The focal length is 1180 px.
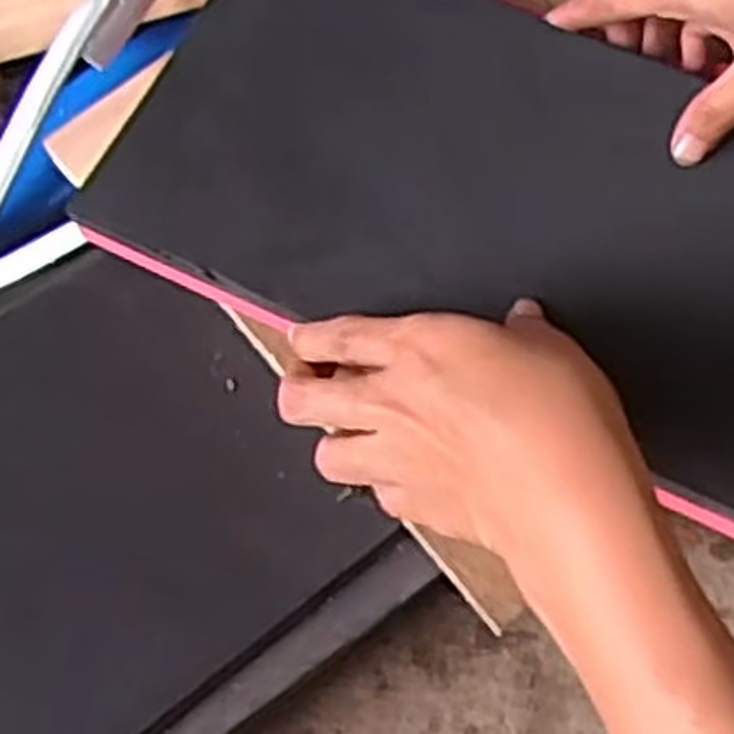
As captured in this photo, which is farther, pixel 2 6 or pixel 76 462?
pixel 2 6

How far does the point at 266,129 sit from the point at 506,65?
9.7cm

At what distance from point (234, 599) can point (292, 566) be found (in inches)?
0.92

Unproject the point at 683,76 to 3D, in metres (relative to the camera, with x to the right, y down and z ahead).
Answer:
(0.124, -0.113, 0.446)

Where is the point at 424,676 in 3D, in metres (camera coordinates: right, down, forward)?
(0.023, 0.120, 0.477)

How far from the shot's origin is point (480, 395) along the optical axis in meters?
0.336

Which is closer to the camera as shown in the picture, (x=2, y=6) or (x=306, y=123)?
(x=306, y=123)

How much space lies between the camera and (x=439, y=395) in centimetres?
34.9

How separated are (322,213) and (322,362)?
56 millimetres

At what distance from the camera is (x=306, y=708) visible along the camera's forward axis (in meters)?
0.477

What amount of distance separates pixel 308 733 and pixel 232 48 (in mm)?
267

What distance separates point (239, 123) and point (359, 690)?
0.225 m

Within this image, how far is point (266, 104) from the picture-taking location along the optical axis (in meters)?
0.439

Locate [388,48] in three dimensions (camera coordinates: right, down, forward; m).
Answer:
(0.008, -0.123, 0.444)

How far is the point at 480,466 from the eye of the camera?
0.331 metres

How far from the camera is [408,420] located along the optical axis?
36.4 centimetres

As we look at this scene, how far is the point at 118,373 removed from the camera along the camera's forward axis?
45.5 centimetres

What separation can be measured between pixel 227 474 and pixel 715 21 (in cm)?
23.9

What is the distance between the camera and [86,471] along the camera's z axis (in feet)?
1.451

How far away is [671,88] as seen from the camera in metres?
0.446
